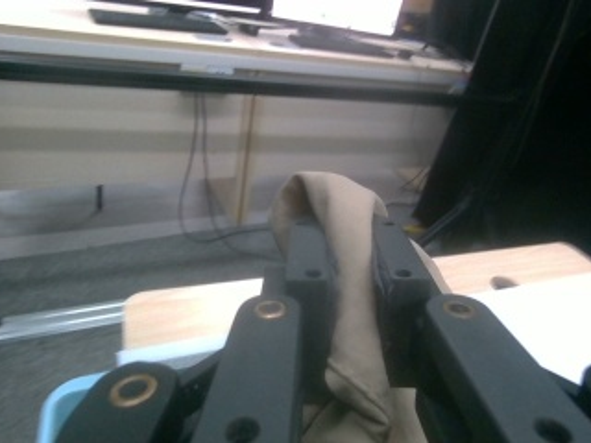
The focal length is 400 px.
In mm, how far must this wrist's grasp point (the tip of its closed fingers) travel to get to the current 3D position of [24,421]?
1143

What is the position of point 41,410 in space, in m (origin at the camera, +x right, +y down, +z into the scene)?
(-0.609, 0.454, 0.966)

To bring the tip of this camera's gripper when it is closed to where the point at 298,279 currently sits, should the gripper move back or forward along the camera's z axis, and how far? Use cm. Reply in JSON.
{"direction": "back", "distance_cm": 3.4}

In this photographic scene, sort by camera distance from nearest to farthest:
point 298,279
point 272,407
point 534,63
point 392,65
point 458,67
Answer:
point 272,407 → point 298,279 → point 534,63 → point 392,65 → point 458,67

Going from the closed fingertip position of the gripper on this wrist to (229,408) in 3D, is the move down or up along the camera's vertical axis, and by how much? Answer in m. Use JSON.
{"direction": "down", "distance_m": 0.016}

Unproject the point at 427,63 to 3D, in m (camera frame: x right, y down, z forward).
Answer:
(0.553, -0.661, 1.660)

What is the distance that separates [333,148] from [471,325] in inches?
66.49

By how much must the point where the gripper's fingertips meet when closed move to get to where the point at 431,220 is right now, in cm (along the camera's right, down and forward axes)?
(58.5, -1.1, 163.5)

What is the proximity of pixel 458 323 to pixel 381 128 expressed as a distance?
1760 mm

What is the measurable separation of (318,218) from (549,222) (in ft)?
5.303

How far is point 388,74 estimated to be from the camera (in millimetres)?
1573

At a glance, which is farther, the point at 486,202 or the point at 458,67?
the point at 458,67

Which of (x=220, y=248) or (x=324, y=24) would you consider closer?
(x=220, y=248)

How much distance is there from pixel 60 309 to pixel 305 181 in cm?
132.4

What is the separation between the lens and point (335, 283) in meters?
0.088

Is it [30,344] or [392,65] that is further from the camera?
[392,65]

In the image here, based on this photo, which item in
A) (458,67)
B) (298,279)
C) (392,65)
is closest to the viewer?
(298,279)

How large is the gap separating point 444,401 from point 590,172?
1.570m

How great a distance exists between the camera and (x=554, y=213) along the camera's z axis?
1415mm

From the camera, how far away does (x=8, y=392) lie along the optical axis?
3.232 ft

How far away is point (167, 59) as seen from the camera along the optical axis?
121.6cm

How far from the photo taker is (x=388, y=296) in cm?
7.8

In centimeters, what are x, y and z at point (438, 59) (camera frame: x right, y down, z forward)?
(63.8, -71.9, 176.4)

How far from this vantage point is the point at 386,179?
2.290 metres

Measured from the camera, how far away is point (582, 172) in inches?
51.94

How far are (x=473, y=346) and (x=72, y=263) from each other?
152.3cm

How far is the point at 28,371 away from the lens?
1.032 metres
